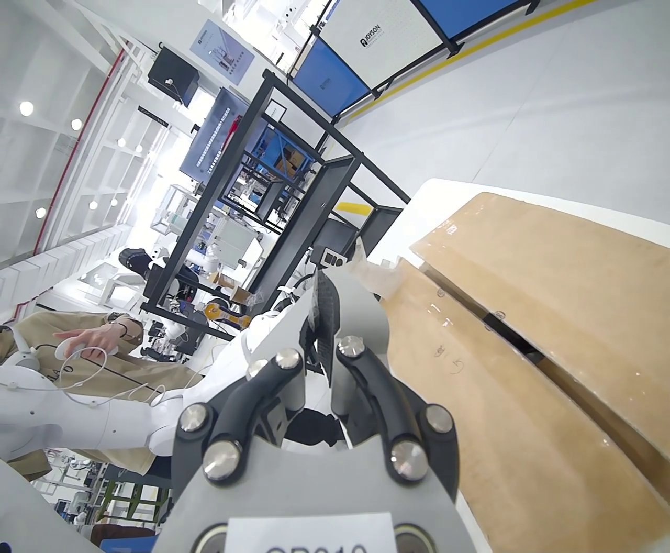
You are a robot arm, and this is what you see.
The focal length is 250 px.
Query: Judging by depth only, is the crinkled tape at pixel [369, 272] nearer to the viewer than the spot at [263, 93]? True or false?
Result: true
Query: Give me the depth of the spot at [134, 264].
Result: 53.9 inches
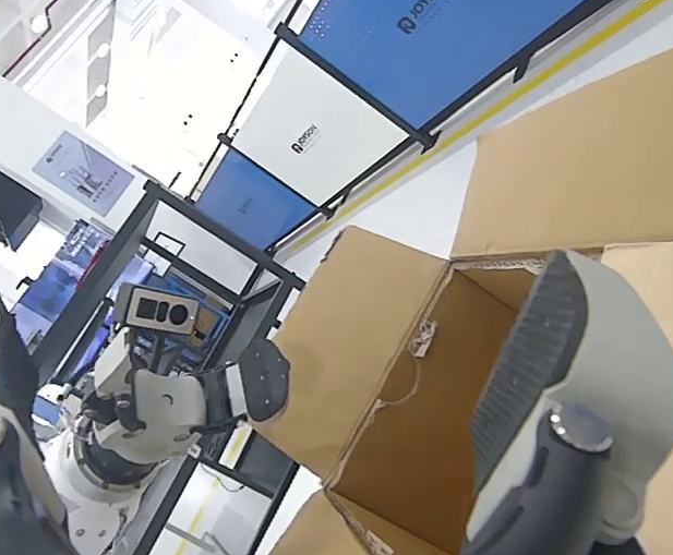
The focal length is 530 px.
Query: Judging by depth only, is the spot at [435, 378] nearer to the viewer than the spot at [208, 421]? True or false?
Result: false
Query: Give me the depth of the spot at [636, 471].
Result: 3.1 inches
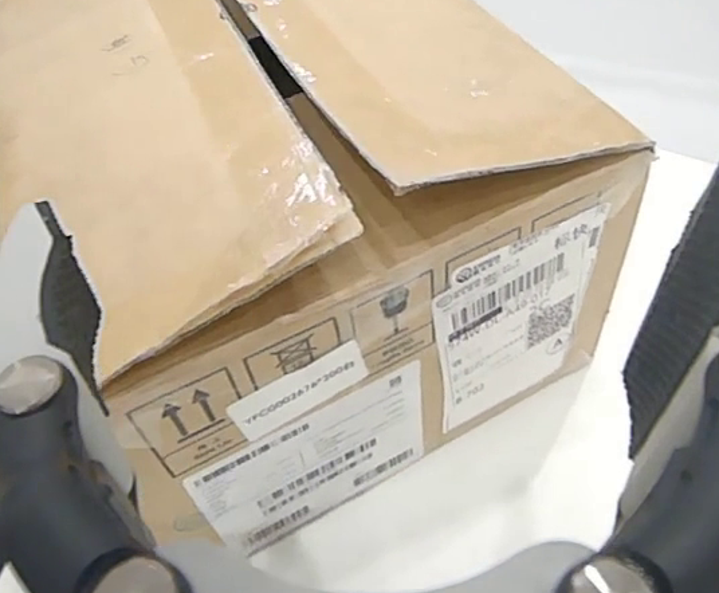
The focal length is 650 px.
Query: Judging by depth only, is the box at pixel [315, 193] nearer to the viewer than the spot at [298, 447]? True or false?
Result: true
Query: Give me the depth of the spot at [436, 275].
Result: 9.5 inches
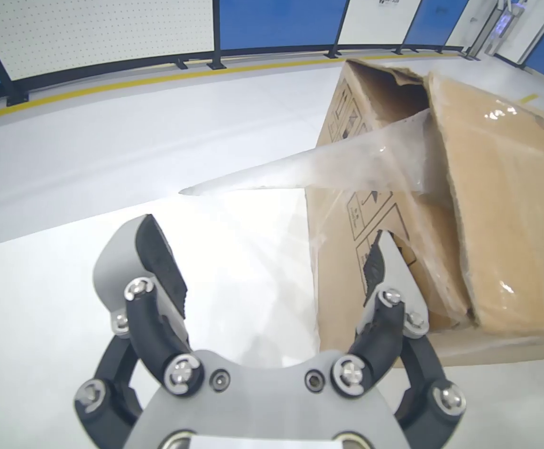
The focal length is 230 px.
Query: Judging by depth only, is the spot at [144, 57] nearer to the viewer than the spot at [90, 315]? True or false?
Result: false
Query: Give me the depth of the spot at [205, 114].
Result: 57.7 inches
